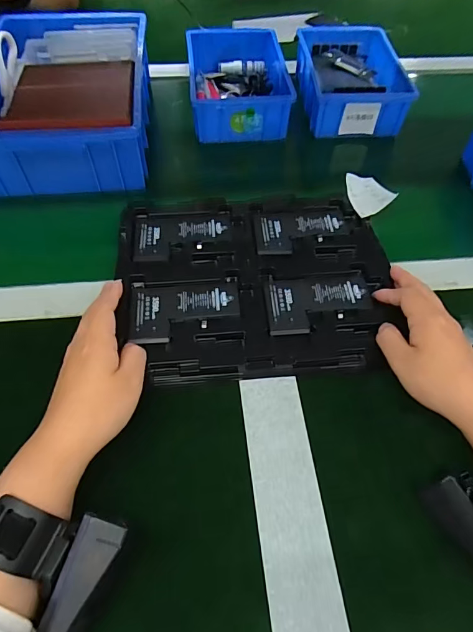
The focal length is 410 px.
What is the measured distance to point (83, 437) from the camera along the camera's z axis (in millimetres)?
281

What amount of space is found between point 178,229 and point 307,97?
1.051 feet

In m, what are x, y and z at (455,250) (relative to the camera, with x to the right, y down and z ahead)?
(0.266, -0.079, 0.496)

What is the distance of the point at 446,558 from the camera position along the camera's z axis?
28.3cm

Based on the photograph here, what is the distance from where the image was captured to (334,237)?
0.44 meters

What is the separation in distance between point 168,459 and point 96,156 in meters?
0.34

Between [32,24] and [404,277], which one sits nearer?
[404,277]

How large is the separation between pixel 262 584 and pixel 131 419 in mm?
149

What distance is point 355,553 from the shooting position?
0.29 metres

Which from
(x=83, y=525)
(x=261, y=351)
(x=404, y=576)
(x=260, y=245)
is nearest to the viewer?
(x=83, y=525)

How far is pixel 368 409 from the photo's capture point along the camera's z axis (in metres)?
0.34

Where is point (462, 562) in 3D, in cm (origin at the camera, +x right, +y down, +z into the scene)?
(15.5, 16.8, 28.0)

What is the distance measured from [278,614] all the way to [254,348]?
0.633 ft

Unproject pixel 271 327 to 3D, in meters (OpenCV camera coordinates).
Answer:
(0.032, 0.011, 0.373)

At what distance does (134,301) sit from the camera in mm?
387

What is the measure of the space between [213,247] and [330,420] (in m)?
0.21

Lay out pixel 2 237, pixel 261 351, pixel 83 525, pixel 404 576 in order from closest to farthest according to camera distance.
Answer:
pixel 83 525, pixel 404 576, pixel 261 351, pixel 2 237

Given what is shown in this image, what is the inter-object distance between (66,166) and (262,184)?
290 millimetres

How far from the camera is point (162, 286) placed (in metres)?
0.40

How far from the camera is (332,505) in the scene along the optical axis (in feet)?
1.02

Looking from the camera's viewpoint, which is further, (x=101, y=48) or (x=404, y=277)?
(x=101, y=48)

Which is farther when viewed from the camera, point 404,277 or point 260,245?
point 260,245

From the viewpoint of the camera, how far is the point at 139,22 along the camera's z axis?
58.3 cm
